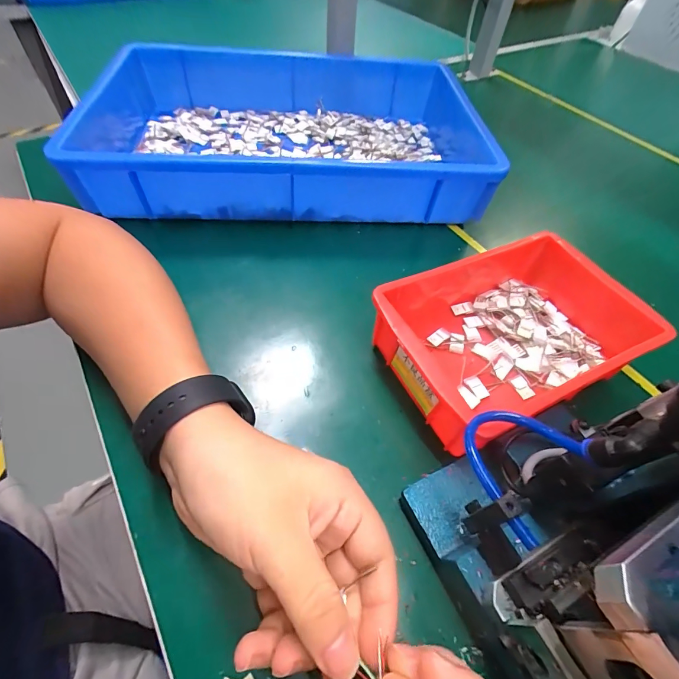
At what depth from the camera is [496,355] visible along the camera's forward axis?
31.8 cm

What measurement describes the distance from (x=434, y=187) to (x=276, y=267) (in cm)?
18.2

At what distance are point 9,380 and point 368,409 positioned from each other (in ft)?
3.838

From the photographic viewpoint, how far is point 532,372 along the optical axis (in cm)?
30.5

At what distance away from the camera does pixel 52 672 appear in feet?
0.970

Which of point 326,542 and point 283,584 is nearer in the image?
point 283,584

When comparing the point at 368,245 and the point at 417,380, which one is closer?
the point at 417,380

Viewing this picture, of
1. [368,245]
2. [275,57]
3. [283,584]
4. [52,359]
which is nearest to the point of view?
[283,584]

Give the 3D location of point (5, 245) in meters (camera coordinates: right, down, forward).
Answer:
(-0.212, -0.059, 0.233)

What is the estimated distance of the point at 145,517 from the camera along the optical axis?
22.9cm

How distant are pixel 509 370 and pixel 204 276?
0.971 feet

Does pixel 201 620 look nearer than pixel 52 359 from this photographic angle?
Yes

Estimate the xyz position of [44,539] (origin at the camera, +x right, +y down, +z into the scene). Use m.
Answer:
(-0.301, 0.203, 0.376)

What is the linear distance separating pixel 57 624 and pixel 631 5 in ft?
5.202

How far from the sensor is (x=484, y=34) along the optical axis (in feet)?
2.304

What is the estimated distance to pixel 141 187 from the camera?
0.349 metres

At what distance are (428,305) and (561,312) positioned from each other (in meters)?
0.131

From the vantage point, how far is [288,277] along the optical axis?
0.365 meters

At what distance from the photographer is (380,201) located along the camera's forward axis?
15.33 inches

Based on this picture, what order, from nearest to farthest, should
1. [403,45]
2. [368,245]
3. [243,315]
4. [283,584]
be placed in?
[283,584] < [243,315] < [368,245] < [403,45]

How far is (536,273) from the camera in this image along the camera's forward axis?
1.183ft

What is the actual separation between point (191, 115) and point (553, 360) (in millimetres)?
524

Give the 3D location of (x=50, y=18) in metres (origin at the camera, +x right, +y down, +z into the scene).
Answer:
(-0.608, -0.675, 0.776)
